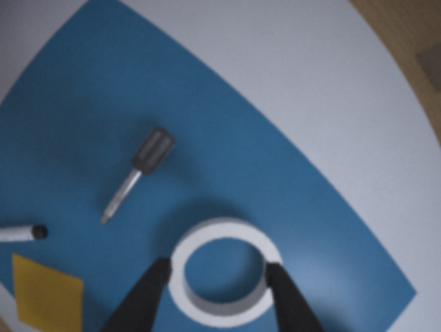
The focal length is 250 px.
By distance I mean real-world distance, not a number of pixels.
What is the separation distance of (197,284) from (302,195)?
5.13 inches

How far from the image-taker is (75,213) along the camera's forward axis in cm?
21.0

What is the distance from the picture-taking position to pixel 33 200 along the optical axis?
0.207m

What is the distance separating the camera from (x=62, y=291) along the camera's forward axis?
0.668 ft

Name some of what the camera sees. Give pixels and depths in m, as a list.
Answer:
- tile (49,300): 0.202 m
- screwdriver (142,165): 0.195 m
- marker (12,234): 0.190 m

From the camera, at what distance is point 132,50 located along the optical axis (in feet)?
0.717

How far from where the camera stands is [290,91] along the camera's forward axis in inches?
9.02

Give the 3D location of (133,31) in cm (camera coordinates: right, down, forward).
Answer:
(-8.6, -13.6, 21.9)

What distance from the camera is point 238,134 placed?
224mm

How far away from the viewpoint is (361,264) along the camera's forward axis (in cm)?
23.1

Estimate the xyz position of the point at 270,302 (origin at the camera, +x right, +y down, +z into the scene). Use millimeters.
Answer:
(45, 121, 198)

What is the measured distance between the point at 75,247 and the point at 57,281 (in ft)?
0.160

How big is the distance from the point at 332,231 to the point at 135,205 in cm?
19.2

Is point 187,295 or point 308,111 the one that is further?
point 308,111

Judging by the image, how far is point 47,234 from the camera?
204 millimetres

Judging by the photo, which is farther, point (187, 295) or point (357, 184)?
point (357, 184)

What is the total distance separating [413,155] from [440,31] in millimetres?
1905
